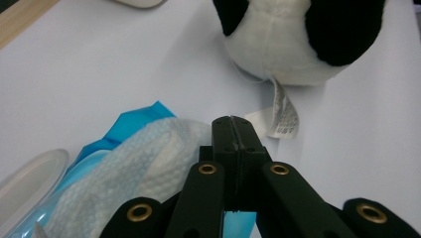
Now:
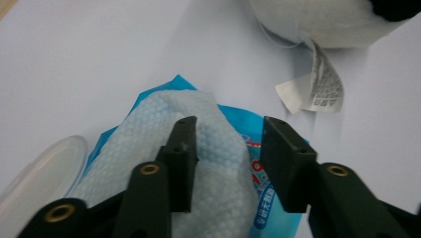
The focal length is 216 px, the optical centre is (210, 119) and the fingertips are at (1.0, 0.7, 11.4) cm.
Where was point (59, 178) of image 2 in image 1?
[37, 186]
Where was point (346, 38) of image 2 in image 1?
[300, 77]
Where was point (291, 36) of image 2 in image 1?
[258, 73]
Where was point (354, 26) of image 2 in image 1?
[306, 68]
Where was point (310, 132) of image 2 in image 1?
[273, 156]
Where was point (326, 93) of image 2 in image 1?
[287, 122]
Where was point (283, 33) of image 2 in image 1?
[251, 71]
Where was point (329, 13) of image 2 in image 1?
[284, 57]
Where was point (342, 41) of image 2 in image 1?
[298, 79]
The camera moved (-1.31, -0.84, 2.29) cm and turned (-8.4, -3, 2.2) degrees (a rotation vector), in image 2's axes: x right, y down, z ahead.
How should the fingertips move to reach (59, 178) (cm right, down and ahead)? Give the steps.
Match in image 1: (37, 186)
Lens distortion: small
With the camera's turn undone = (37, 186) rotated by (8.4, 3, -2.2) degrees = (62, 157)
Disparity in y = 157 - 178 = -21 px
Pixels from centre = 157 - 119 = 38 px
Depth = (focal length * move down - pixels from centre * move ahead) / disparity = (216 * (-0.84) - 38 * 2.29) / (-21) = (-181.44 - 87.02) / (-21) = -268.46 / (-21) = 12.8 cm
Right of the camera ≈ -9.1 cm
Down from the camera ≈ 3.6 cm
From the fingertips = (right, down, depth) - fingertips = (-9.1, 3.6, 12.8) - (1.0, 0.7, 11.4) = (-10.1, 2.9, 1.4) cm
Between the fingers? no
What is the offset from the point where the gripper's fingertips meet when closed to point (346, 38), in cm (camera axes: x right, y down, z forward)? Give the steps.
Match in image 1: (300, 77)
Lens distortion: small
With the camera's turn undone = (300, 77) rotated by (8.4, 3, -2.2) degrees = (315, 37)
Disparity in x = 315 - 346 = -31 px
Pixels from centre = 315 - 210 = 105 px
Depth = (focal length * move right - pixels from centre * move ahead) / disparity = (216 * (-1.31) - 105 * 2.29) / (-31) = (-282.96 - 240.45) / (-31) = -523.41 / (-31) = 16.9 cm
Right of the camera = (x - centre x) * depth / focal length = (346 - 210) * 16.9 / 216 = 10.6 cm
Down from the camera = (y - centre y) * depth / focal length = (38 - 119) * 16.9 / 216 = -6.3 cm
From the fingertips = (right, down, depth) - fingertips = (10.6, -6.3, 16.9) - (1.0, 0.7, 11.4) = (9.6, -7.0, 5.5) cm
Between the fingers? no
